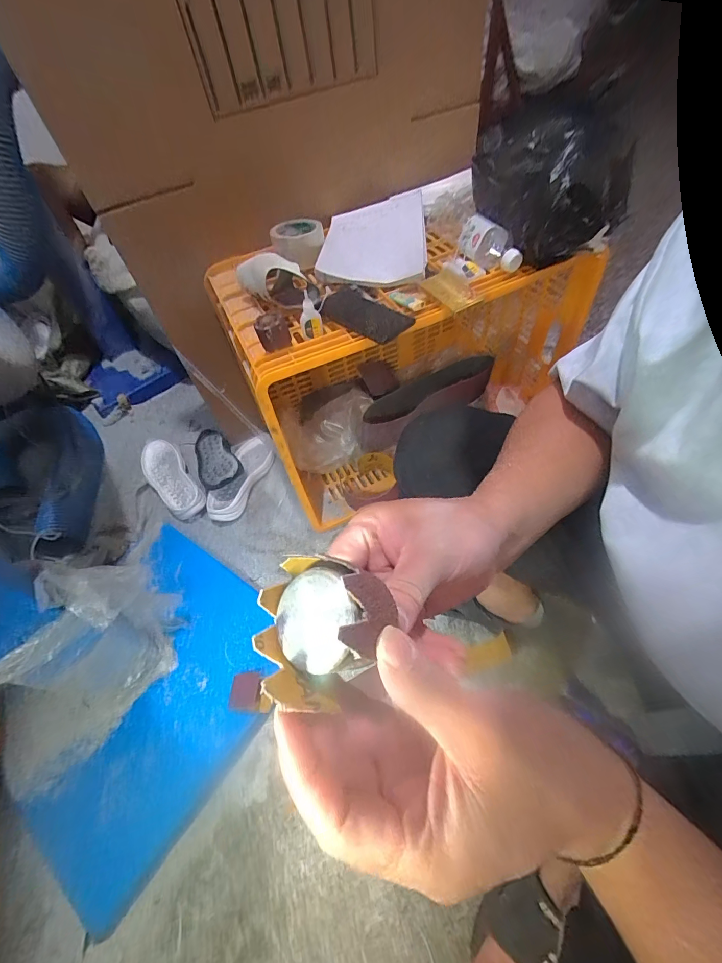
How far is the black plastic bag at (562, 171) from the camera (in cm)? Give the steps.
Opposite edges: (549, 94), (548, 267)
Physical span ≈ 26.0 cm
Span in the image = √((549 - 548)² + (267 - 94)²) = 173 px
Focal length ≈ 400 px
Distance from the camera = focal length × physical span / span in the image = 400 × 26.0 / 173 = 60.1 cm
